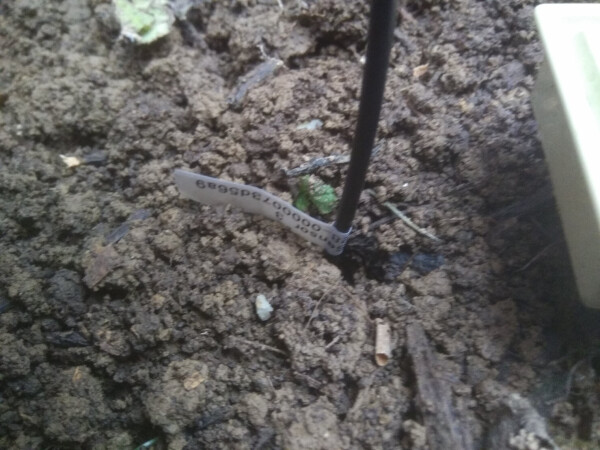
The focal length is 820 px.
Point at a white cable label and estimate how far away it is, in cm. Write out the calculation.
Location: (261, 207)
Endpoints: (175, 173), (345, 241)
Size in pixels = √((345 − 175)² + (241 − 173)²) = 183 px
Real size ≈ 4.8 cm
Distance from the camera = focal length × real size / size in pixels = 820 × 4.8 / 183 = 21.5 cm
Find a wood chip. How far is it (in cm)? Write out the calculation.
Location: (382, 343)
Endpoints: (382, 319), (382, 366)
Size in pixels = 366 − 319 = 47 px
Real size ≈ 1.2 cm
Distance from the camera = focal length × real size / size in pixels = 820 × 1.2 / 47 = 20.9 cm
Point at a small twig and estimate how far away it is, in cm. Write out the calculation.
Location: (323, 163)
Endpoints: (285, 173), (381, 146)
Size in pixels = √((381 − 285)² + (173 − 146)²) = 100 px
Real size ≈ 2.7 cm
Distance from the camera = focal length × real size / size in pixels = 820 × 2.7 / 100 = 22.1 cm
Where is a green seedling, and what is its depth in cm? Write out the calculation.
Location: (315, 195)
Endpoints: (298, 186), (334, 205)
Size in pixels = √((334 − 298)² + (205 − 186)²) = 41 px
Real size ≈ 1.1 cm
Distance from the camera = focal length × real size / size in pixels = 820 × 1.1 / 41 = 22.0 cm
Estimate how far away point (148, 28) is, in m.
0.243
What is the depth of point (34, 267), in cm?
21.7
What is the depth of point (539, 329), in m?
0.197
